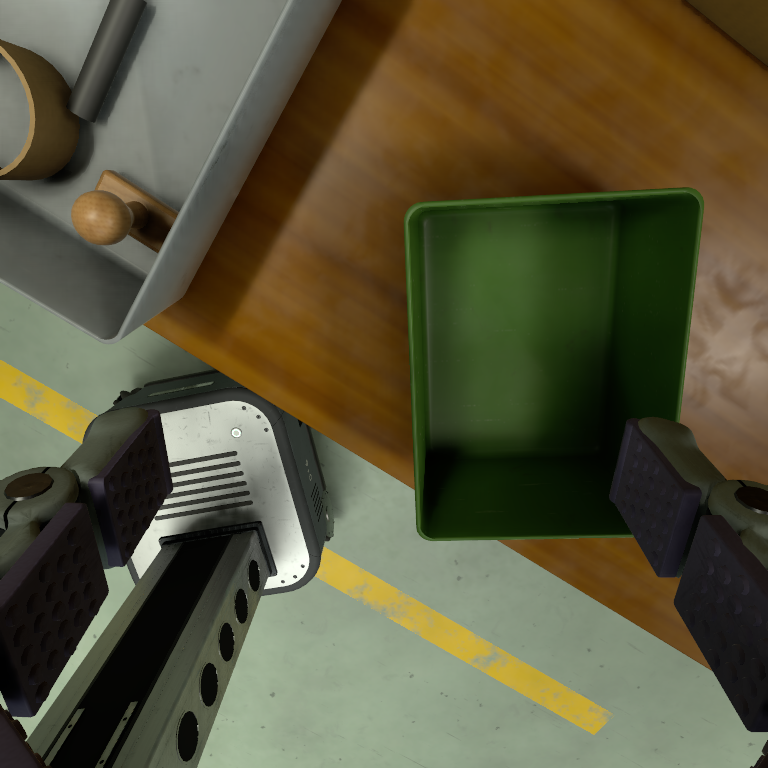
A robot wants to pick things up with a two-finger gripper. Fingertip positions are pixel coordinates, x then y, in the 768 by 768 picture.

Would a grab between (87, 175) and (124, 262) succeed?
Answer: Yes

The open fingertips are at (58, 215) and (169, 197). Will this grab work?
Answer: Yes

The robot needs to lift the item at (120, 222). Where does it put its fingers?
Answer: [[106, 172], [126, 258]]

